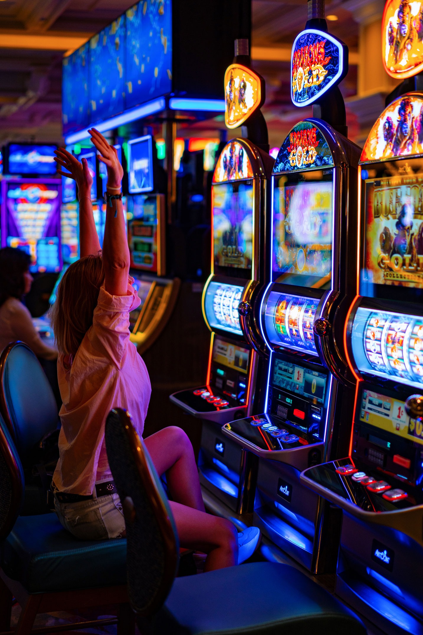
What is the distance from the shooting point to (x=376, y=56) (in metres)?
7.31

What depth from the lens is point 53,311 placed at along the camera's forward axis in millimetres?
2090

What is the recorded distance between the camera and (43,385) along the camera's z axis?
2.67m

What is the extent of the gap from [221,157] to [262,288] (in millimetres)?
692

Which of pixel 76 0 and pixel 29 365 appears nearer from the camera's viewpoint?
pixel 29 365

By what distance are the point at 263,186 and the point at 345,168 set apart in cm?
60

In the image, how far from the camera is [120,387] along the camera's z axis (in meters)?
2.01

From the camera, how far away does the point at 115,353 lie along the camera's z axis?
199 cm

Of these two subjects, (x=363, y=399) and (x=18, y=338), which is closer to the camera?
(x=363, y=399)

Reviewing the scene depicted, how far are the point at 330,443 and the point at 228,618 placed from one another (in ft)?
2.88

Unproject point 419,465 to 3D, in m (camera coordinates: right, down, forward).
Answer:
(0.57, 0.40, 1.87)

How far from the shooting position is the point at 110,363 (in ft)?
6.57

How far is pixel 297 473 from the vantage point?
8.09 ft

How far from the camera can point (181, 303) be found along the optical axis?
4.03m

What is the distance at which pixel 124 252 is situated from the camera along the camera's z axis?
76.1 inches

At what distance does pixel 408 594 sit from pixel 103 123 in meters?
4.07

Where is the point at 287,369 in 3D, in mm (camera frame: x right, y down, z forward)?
(293, 201, 2666)

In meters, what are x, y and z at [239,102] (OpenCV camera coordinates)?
(0.12, -0.95, 3.05)

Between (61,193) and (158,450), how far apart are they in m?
6.06

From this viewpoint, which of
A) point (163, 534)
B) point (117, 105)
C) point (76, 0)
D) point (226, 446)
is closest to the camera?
point (163, 534)

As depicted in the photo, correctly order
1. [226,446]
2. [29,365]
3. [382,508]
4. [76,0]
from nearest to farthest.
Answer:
[382,508] → [29,365] → [226,446] → [76,0]

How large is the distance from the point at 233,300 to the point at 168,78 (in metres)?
1.55

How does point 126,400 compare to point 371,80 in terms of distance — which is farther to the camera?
point 371,80
